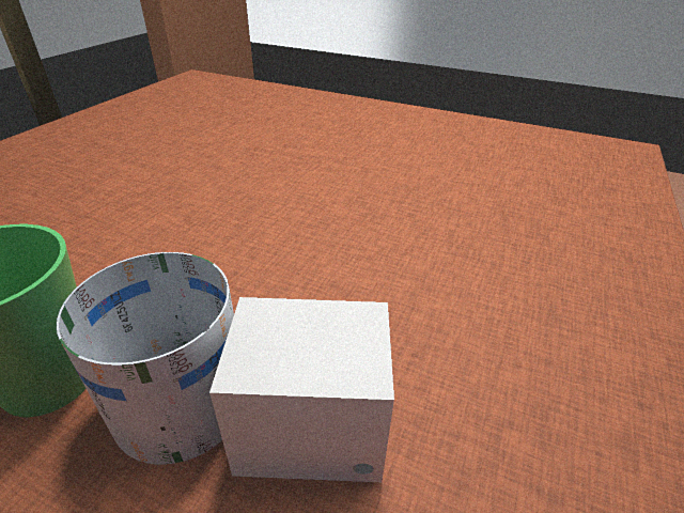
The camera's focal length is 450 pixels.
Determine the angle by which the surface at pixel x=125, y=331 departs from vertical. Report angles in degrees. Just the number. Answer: 0
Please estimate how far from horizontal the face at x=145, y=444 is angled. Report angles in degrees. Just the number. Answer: 90
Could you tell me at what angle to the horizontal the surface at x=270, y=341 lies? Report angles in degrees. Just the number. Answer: 0
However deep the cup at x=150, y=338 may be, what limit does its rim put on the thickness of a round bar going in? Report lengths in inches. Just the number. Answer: 3.4
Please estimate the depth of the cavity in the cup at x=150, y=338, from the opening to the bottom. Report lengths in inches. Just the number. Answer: 3.4
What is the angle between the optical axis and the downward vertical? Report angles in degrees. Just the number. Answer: 52
